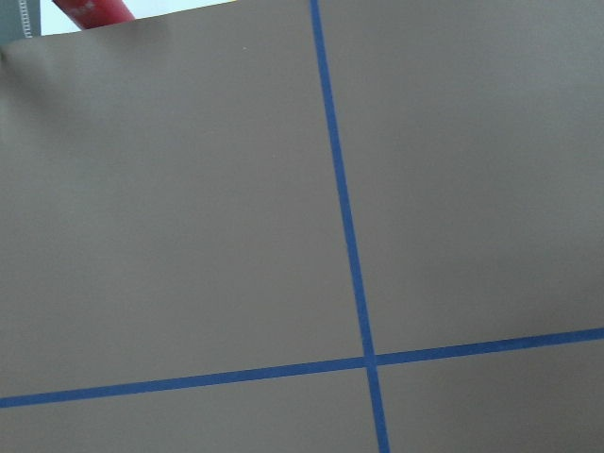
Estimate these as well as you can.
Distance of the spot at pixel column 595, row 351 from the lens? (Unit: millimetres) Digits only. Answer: 388
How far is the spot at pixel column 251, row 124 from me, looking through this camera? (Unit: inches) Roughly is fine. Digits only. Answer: 18
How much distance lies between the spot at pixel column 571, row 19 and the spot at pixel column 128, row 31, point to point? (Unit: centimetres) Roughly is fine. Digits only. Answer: 46
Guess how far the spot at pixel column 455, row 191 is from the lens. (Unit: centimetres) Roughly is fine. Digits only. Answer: 42
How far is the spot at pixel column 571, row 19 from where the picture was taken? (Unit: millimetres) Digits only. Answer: 435
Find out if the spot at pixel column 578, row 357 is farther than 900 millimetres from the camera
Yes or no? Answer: No.
